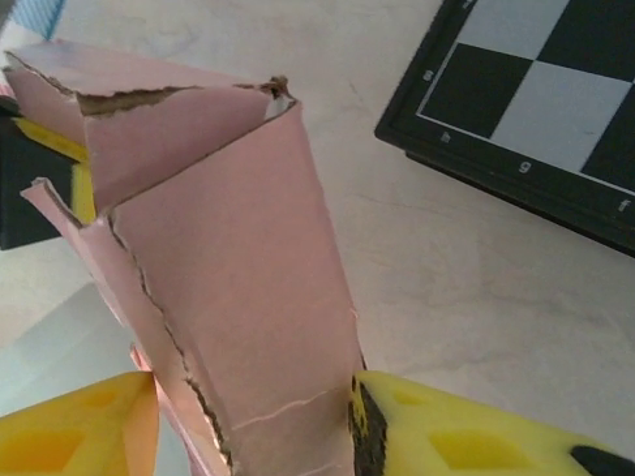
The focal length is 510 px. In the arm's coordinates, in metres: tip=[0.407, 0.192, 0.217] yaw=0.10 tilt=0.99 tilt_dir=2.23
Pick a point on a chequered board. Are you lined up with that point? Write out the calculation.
Chequered board: pixel (562, 60)
Going straight down, the gripper lands at: (252, 398)
Error right in the picture ≈ 0.049 m
Error up in the picture ≈ 0.133 m
Picture right, in the arm's axes = (cos(yaw), sin(yaw)) = (cos(0.10), sin(0.10)) = (0.995, 0.100)
Picture up, in the arm's axes = (-sin(yaw), cos(yaw)) = (-0.100, 0.995)
Move = error right × picture right + error up × picture up = 0.049 × (0.995, 0.100) + 0.133 × (-0.100, 0.995) = (0.035, 0.137) m
New position = tip + move = (0.407, 0.192) + (0.035, 0.137) = (0.442, 0.329) m
Distance to move = √(0.035² + 0.137²) = 0.141 m
Lined up (within 0.02 m)? 0.141 ≥ 0.02, so no
